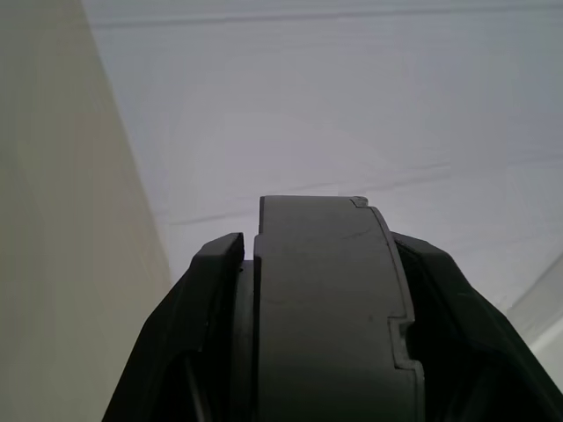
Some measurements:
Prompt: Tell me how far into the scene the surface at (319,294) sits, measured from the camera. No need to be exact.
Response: Roughly 7 cm

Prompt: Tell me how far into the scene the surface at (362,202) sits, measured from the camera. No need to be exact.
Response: Roughly 9 cm

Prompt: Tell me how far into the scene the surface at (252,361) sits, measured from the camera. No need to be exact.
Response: Roughly 7 cm

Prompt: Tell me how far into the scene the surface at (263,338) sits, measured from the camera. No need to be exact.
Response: Roughly 6 cm

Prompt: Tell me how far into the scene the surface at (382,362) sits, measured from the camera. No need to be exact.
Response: Roughly 6 cm

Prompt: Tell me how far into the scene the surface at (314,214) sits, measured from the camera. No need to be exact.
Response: Roughly 9 cm

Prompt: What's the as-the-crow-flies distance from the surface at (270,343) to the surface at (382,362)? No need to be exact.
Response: Roughly 2 cm

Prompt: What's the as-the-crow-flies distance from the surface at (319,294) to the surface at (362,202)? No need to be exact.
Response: Roughly 3 cm

